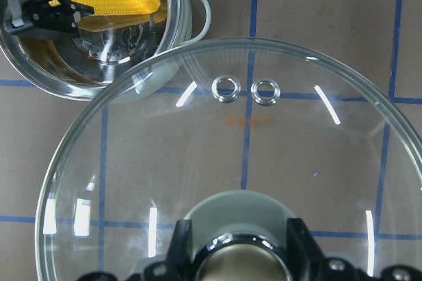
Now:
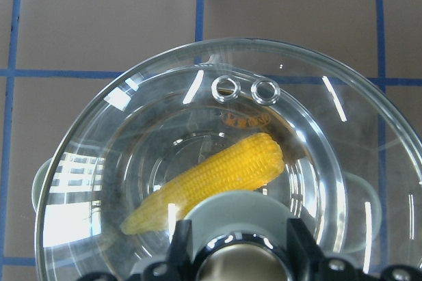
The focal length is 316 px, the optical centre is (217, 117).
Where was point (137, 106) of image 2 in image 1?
out of view
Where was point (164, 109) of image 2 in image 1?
out of view
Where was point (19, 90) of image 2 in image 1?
out of view
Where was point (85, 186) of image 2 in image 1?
out of view
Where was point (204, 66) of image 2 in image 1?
out of view
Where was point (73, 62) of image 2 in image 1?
out of view
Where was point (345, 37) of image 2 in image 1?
out of view
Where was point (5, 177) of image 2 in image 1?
out of view
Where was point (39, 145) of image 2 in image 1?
out of view
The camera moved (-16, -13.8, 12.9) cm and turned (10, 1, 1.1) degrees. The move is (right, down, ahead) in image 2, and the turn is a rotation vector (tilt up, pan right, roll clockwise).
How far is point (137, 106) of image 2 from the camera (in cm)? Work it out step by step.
Match in image 1: out of view, so can't triangulate
Estimated depth ≈ 22.4 cm
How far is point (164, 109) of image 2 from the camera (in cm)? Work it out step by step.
Match in image 1: out of view, so can't triangulate
Estimated depth ≈ 24.4 cm
